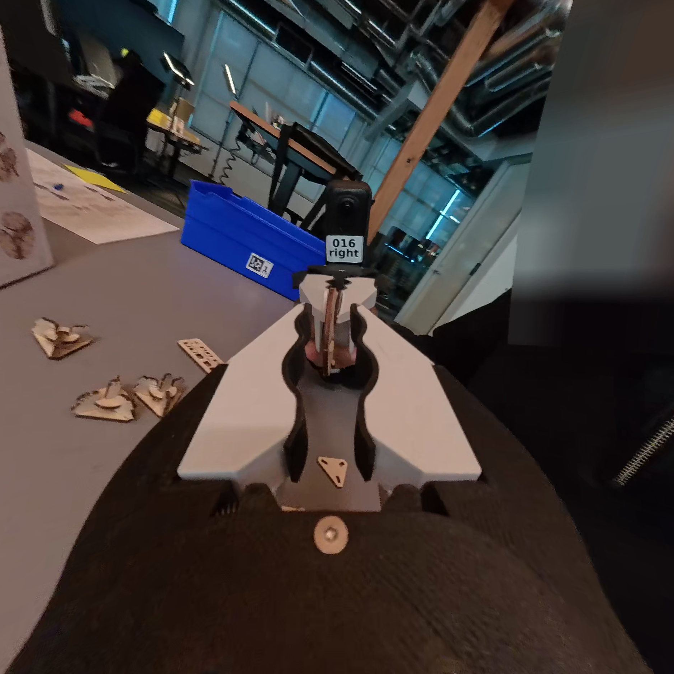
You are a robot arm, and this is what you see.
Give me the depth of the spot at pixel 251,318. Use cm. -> 39.7 cm.
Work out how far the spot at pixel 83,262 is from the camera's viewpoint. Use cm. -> 30.1 cm.
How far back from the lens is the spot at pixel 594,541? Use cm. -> 19.6 cm.
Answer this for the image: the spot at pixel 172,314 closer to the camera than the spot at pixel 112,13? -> Yes.
